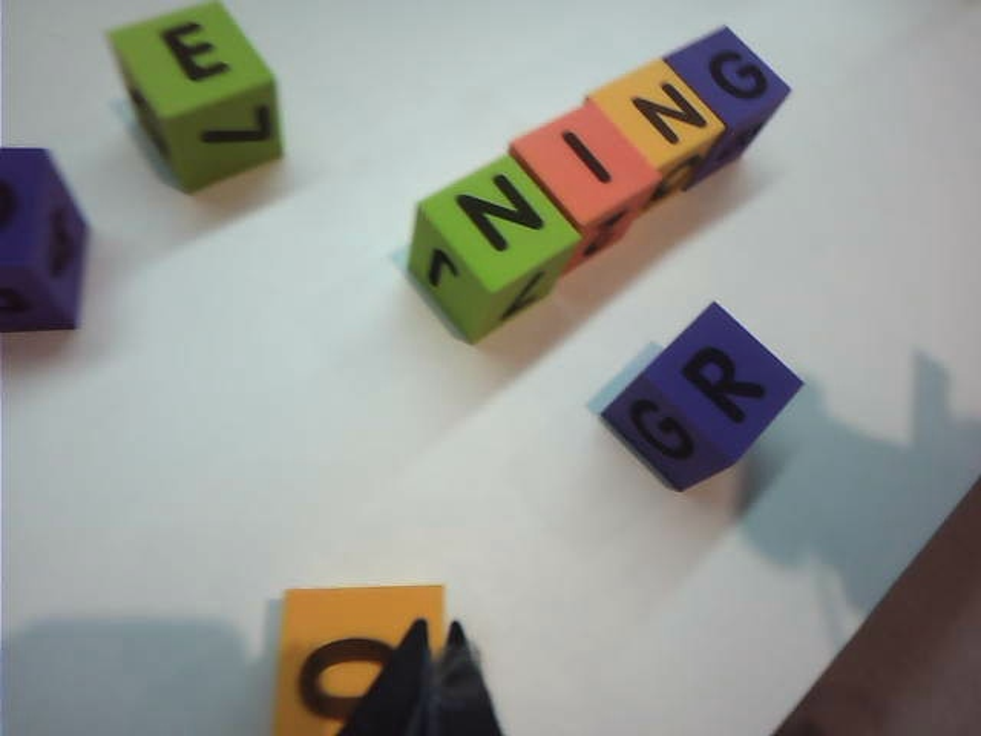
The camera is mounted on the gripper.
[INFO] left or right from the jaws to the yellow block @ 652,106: Right
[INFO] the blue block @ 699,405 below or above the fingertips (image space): Above
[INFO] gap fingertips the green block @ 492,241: 8.2 in
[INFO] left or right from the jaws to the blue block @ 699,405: Right
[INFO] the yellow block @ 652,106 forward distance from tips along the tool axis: 11.4 in
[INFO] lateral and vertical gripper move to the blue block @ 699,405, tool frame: Right: 3.3 in, down: 2.6 in
